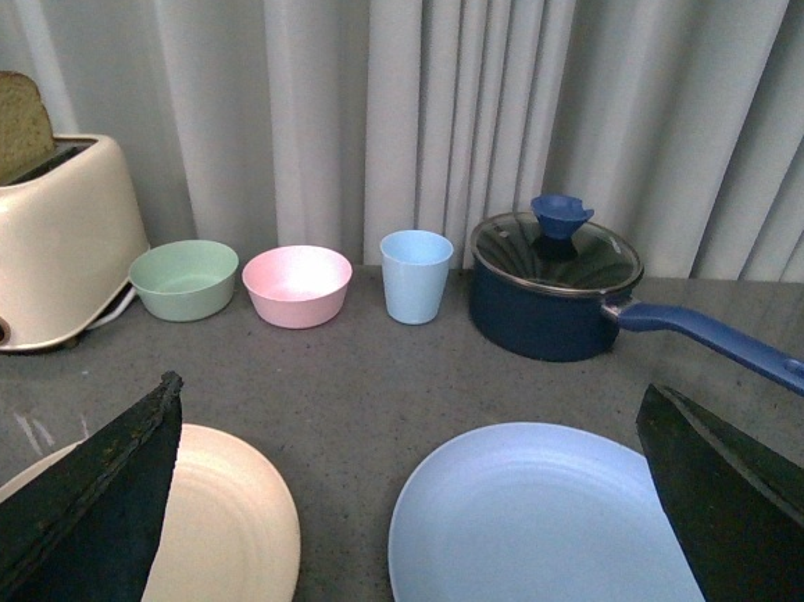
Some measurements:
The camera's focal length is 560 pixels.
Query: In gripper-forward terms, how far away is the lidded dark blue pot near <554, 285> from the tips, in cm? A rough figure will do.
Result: 35 centimeters
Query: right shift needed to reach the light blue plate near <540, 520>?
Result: yes
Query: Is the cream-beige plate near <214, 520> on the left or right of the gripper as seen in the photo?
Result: left
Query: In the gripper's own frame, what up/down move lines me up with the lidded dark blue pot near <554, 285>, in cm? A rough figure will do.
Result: 19 centimeters down
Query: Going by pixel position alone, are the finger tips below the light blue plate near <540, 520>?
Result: no
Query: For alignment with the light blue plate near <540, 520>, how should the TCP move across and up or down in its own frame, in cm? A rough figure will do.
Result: 12 centimeters right, 27 centimeters down
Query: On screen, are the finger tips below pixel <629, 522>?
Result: no
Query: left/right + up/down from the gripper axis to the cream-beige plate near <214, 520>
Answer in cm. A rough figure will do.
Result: 11 centimeters left, 26 centimeters down
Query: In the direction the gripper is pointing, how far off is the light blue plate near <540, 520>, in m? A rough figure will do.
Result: 0.17 meters
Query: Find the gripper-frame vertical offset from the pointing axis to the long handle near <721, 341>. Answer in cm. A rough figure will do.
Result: 19 centimeters down
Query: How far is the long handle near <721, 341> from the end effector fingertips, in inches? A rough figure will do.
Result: 17 inches
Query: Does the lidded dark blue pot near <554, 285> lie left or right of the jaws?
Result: right
